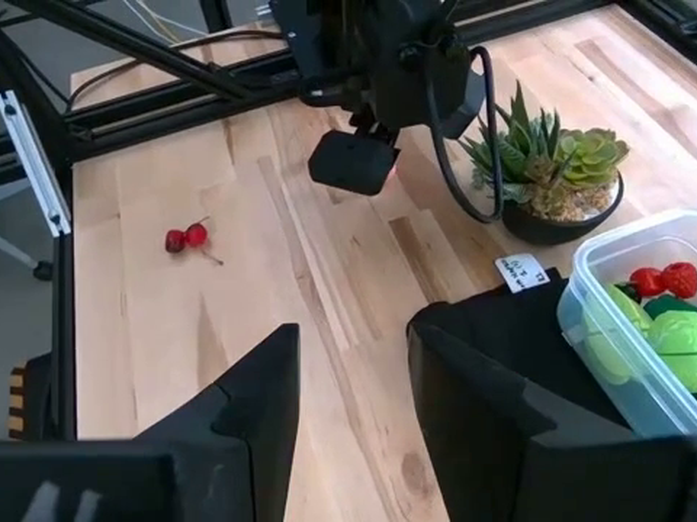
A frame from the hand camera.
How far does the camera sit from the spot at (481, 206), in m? 0.473 meters.
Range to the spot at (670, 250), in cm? 37.4 centimeters.
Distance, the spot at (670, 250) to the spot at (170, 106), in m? 0.548 meters.
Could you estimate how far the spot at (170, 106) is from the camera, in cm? 58.2 centimeters.
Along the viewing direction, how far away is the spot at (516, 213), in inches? 16.2 inches.
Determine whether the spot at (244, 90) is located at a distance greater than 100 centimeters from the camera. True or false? False.
